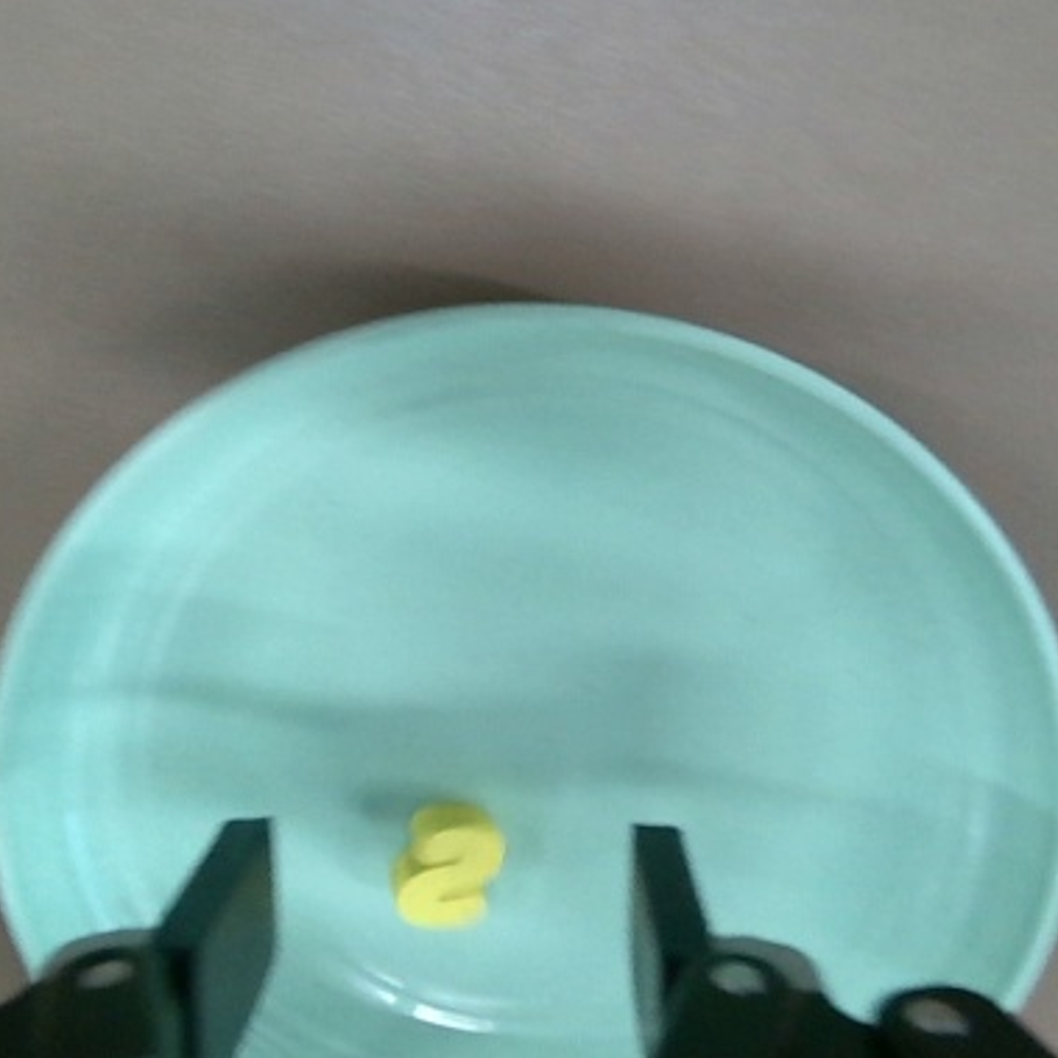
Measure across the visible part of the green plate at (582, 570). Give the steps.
Physical size ≈ 19.0 cm
Edges: (0, 899), (1013, 555)
Size in pixels = √((1013 - 0)² + (899 - 555)²) = 1070 px
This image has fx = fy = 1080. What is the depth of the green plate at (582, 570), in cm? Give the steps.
Depth = focal length · physical size / size in pixels = 1080 · 19.0 / 1070 = 19.2 cm
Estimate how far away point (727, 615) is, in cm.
20.4
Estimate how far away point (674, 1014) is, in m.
0.11
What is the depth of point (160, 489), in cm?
18.0
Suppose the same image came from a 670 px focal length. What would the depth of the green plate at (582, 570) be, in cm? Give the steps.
Depth = focal length · physical size / size in pixels = 670 · 19.0 / 1070 = 11.9 cm
